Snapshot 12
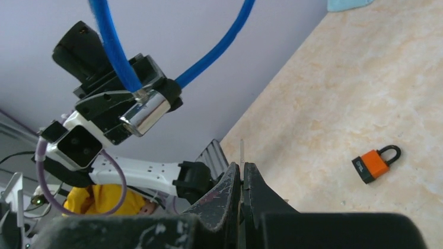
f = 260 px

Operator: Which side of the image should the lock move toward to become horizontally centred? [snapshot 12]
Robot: left
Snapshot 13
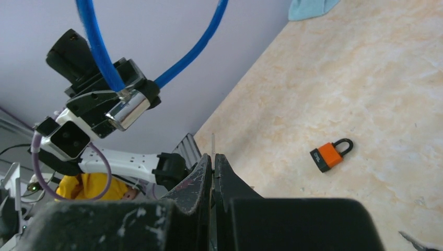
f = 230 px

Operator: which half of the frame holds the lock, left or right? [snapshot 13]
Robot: right
